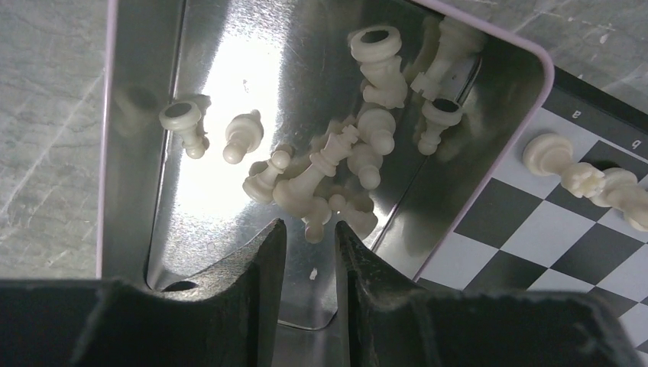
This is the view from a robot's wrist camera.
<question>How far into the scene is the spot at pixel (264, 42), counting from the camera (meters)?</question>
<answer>0.127 m</answer>
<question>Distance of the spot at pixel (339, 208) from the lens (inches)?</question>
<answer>6.2 in</answer>
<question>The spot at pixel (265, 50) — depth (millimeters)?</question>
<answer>129 mm</answer>
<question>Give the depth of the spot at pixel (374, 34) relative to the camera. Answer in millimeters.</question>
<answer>116 mm</answer>
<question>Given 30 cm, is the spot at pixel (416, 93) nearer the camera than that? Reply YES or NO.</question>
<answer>YES</answer>
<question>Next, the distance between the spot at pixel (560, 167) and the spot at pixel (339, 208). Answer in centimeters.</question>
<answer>9.0 cm</answer>
